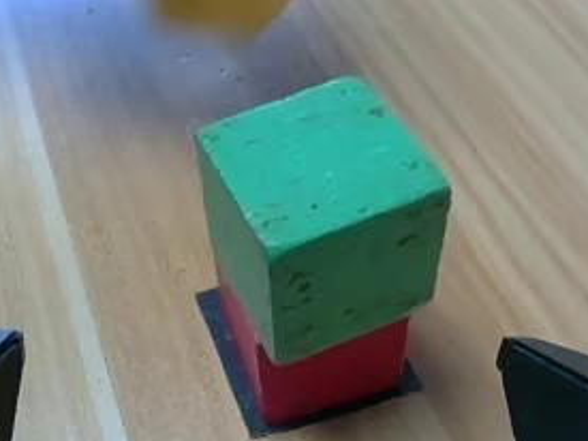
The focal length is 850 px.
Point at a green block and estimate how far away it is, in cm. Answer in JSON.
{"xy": [323, 195], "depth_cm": 16.9}
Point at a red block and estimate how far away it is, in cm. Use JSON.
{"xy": [362, 367], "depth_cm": 21.9}
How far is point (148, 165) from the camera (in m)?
0.303
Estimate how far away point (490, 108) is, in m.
0.296
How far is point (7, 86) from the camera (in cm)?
34.3
